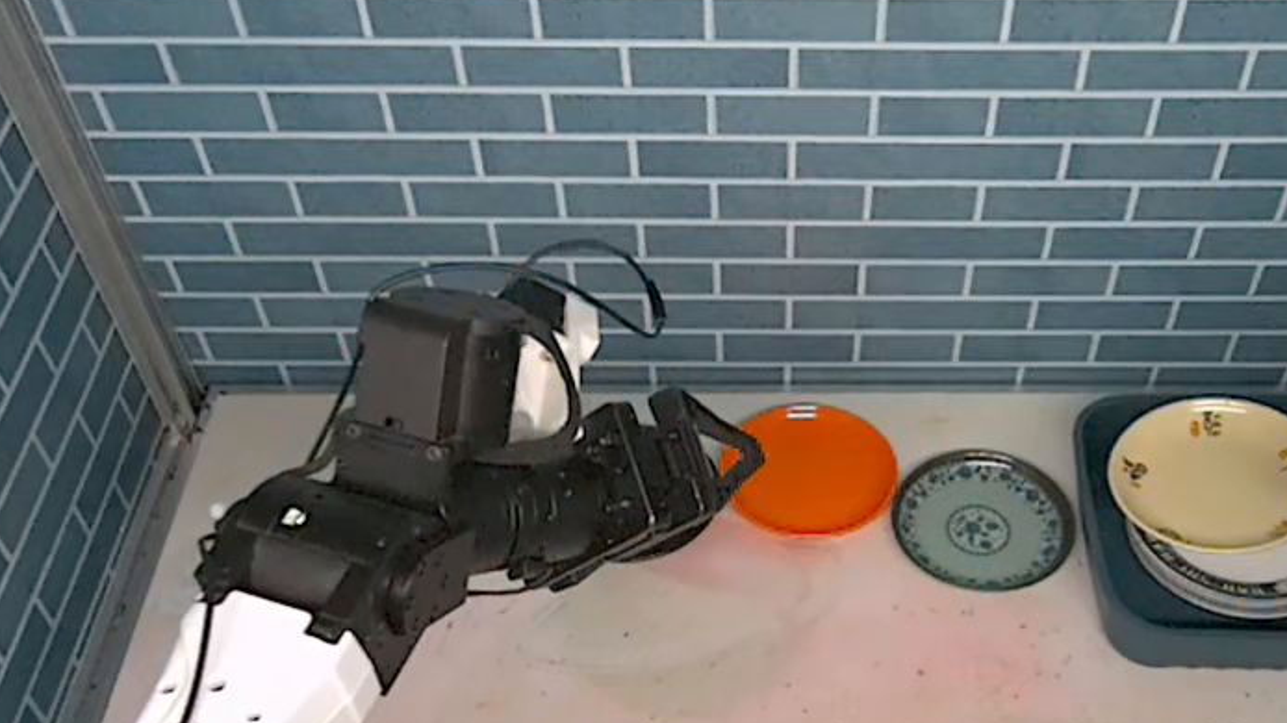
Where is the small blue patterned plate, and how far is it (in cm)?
(970, 520), 115.3 cm
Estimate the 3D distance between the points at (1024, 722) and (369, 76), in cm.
70.0
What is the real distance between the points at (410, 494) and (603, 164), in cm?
60.1
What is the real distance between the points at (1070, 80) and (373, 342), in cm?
67.4
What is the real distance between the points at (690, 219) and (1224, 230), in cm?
44.7
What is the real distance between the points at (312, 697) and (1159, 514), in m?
0.653
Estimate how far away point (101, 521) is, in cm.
115.9
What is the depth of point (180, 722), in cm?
47.3
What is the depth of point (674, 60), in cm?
102.9
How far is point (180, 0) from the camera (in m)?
0.997
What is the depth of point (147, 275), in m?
1.181
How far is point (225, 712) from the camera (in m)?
0.477
